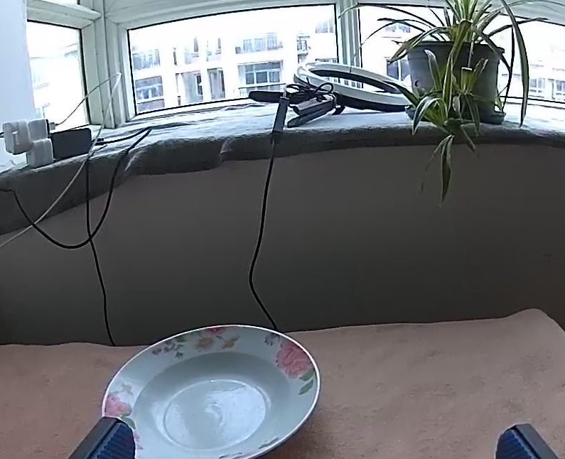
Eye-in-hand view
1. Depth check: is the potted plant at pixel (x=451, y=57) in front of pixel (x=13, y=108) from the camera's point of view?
yes
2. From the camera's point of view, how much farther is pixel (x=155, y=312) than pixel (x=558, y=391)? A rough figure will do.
11 in
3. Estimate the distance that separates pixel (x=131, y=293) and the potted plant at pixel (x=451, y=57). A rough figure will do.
20 in
